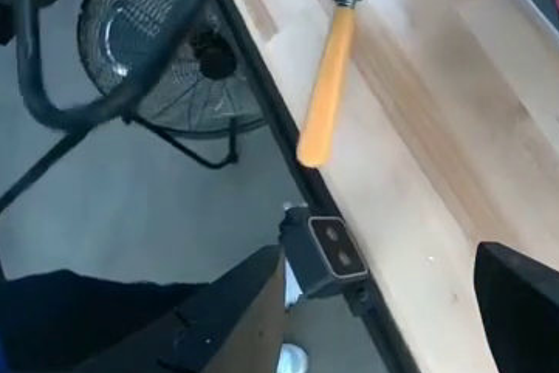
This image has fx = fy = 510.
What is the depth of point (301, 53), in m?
0.391
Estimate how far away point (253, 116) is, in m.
1.368
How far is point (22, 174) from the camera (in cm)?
192.8
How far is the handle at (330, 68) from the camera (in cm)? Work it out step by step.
Physical size: about 9.8 cm
Opposite edges: (310, 168), (344, 6)
Apparent size = sqrt((344 - 310)^2 + (168 - 6)^2) = 166 px
Depth = focal length * physical size / apparent size = 510 * 9.8 / 166 = 30.1 cm
